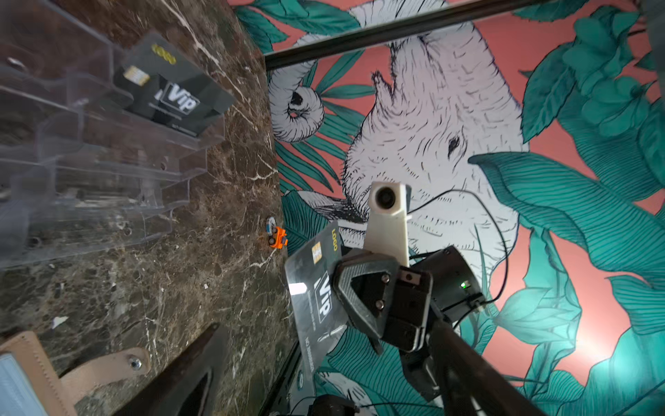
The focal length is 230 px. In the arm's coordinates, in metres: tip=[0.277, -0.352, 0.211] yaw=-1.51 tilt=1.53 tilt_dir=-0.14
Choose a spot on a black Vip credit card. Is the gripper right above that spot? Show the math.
Black Vip credit card: pixel (181, 98)
Where the gripper would land: left of the picture
Error right in the picture ~ -0.069 m (measured parallel to the ground, though from here the point appears right of the landing spot)
Error up in the picture ~ 0.138 m
Picture right, in the arm's axes = (cos(yaw), sin(yaw)) = (cos(-1.51), sin(-1.51)) = (0.061, -0.998)
Picture up, in the arm's axes = (-sin(yaw), cos(yaw)) = (0.998, 0.061)
Move = error right * picture right + error up * picture up = -0.069 * (0.061, -0.998) + 0.138 * (0.998, 0.061) = (0.134, 0.077) m
Goal = tip + move = (0.277, -0.352) + (0.134, 0.077) = (0.411, -0.275) m
Length of the move = sqrt(0.134**2 + 0.077**2) = 0.155 m
Lined up (within 0.02 m)? 0.155 >= 0.02, so no
